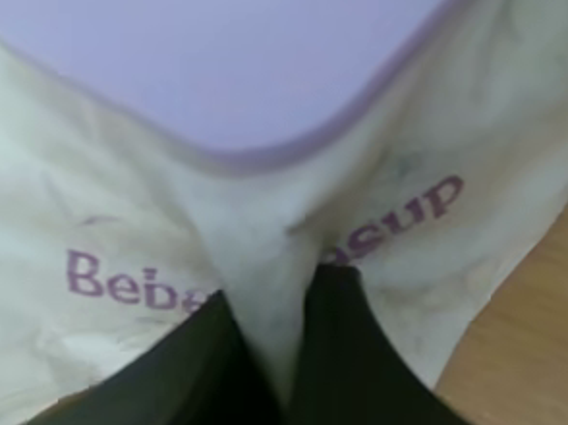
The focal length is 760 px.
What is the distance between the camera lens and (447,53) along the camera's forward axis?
0.398 ft

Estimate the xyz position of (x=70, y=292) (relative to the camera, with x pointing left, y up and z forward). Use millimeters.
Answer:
(37, -14, 138)

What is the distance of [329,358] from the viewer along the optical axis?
9.6cm

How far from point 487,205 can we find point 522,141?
1.5cm

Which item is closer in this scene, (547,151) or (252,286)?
(252,286)

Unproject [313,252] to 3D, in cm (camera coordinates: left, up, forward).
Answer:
(-0.5, -0.6, 11.9)

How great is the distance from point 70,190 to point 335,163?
0.047 m

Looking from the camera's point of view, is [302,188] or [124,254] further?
[124,254]

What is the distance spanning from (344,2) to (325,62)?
11mm

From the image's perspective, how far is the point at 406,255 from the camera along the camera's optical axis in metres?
0.140

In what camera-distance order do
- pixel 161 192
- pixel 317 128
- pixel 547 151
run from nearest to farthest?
1. pixel 317 128
2. pixel 161 192
3. pixel 547 151

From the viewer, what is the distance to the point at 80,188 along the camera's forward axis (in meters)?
0.128

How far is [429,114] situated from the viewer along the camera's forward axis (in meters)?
0.123

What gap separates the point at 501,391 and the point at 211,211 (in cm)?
8.5

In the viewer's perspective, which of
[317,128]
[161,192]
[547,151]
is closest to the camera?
[317,128]

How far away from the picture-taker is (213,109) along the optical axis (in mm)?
102

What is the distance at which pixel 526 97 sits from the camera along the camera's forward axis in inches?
5.07

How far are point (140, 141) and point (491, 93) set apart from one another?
5.9cm

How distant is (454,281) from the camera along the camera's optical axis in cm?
15.6

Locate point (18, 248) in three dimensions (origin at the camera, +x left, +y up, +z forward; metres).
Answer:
(0.046, -0.006, 0.139)

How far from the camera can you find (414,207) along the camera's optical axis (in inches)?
5.20

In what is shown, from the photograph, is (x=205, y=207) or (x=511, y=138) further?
(x=511, y=138)
